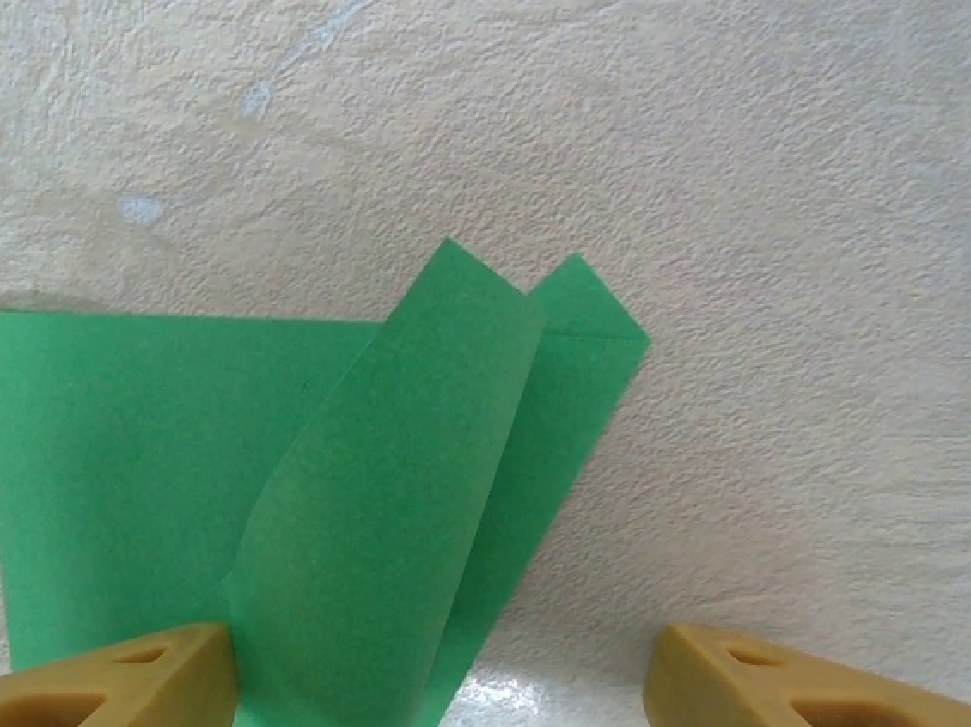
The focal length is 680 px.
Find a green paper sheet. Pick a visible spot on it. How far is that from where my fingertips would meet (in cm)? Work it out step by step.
Where the fingertips would meet: at (447, 652), depth ≈ 9.4 cm
Green paper sheet: at (415, 447), depth ≈ 8.0 cm
Forward = object depth - fingertip depth = 8.0 - 9.4 = -1.4 cm
Right of the fingertips ≈ -0.4 cm
Down from the fingertips ≈ -2.9 cm
Total distance = √(forward² + right² + down²) = √((-1.4)² + (-0.4)² + (-2.9)²) = 3.2 cm
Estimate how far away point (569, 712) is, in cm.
9.4
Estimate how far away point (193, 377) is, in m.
0.084
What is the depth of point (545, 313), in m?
0.080
